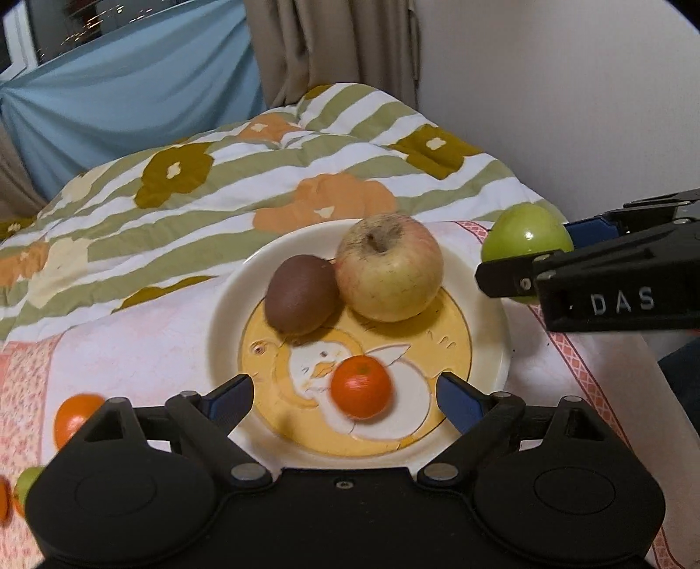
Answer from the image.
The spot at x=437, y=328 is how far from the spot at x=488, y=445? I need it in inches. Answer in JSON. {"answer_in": 6.3}
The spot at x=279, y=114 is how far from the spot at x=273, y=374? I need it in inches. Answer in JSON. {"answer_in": 42.0}
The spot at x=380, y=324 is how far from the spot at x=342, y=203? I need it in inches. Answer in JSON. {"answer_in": 17.7}
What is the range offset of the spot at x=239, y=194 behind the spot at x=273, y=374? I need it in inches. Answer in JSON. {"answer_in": 18.1}
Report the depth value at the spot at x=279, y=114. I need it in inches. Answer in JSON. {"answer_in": 39.0}
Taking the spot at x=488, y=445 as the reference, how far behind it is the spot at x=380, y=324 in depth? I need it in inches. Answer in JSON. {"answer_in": 6.4}
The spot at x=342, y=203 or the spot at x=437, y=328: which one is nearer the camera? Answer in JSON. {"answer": "spot at x=437, y=328"}
